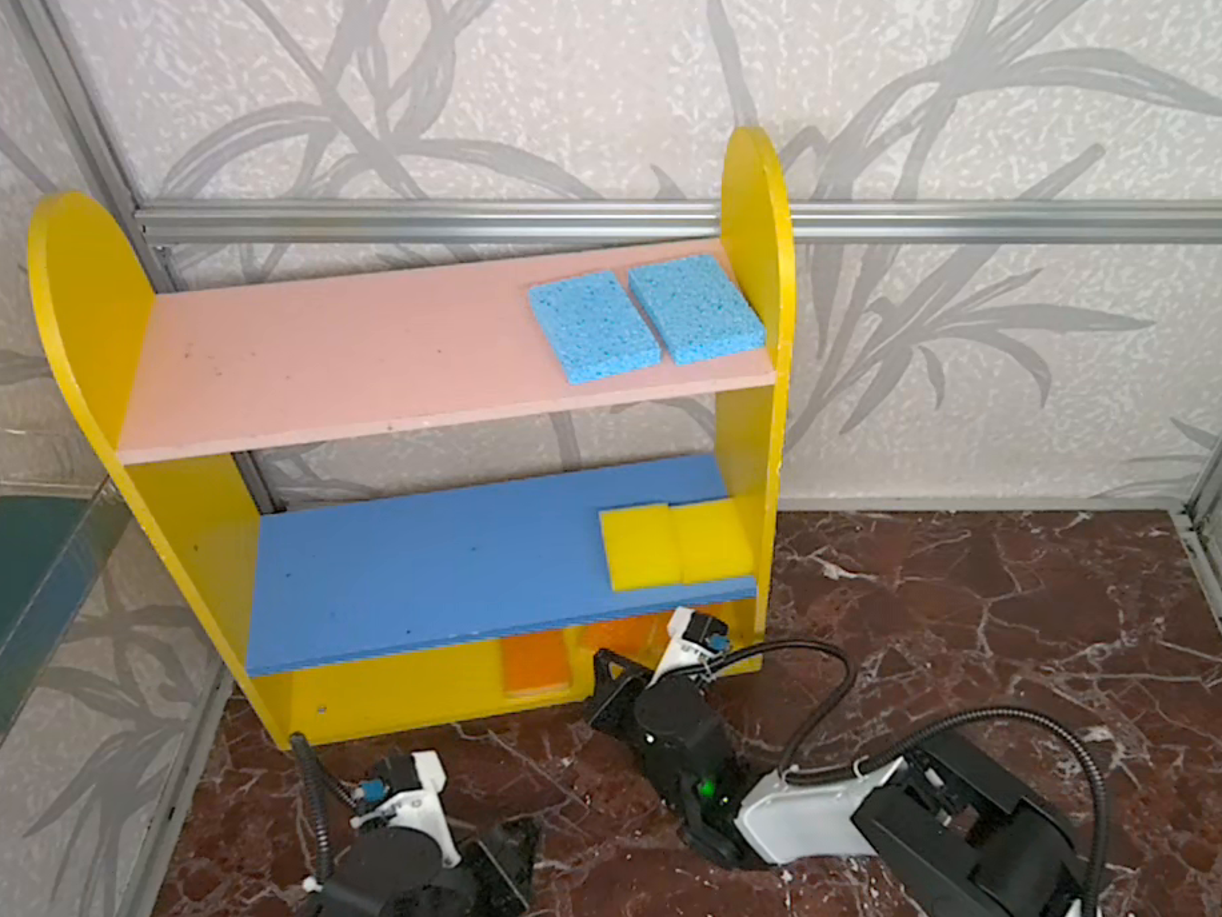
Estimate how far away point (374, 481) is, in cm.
124.4
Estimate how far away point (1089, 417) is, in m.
1.19
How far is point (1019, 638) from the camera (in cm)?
111.7
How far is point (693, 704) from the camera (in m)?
0.80
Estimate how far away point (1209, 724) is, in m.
1.05
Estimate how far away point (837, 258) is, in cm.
102.6
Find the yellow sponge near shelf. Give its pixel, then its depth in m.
(715, 543), 0.974 m
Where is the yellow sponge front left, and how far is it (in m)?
(645, 551), 0.967 m
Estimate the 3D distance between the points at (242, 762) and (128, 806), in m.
0.12
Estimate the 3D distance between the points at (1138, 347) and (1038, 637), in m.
0.35
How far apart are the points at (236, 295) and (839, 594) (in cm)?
69.2
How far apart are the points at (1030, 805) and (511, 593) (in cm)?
53.6
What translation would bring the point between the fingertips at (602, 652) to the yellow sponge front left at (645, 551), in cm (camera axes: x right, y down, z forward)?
4.4, -10.0, -2.7
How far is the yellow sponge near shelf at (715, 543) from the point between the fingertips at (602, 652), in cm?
15.9
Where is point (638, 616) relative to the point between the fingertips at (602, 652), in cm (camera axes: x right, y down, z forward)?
3.8, -3.7, -2.7
